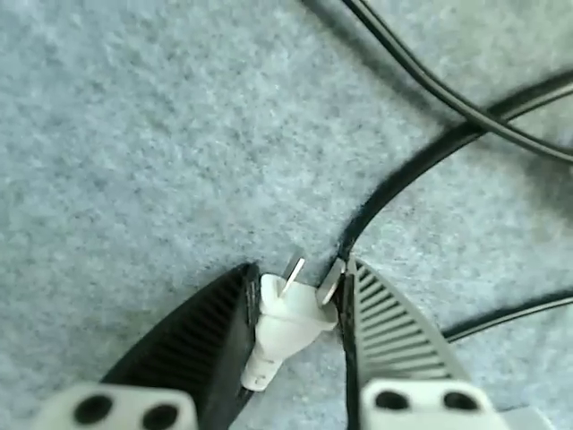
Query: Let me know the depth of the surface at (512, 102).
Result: 3.9 inches
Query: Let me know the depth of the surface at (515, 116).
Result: 3.9 inches
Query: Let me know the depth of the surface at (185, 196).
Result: 4.3 inches
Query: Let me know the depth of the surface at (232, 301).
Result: 4.2 inches
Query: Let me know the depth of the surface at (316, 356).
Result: 5.5 inches
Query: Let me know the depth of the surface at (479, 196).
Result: 4.4 inches
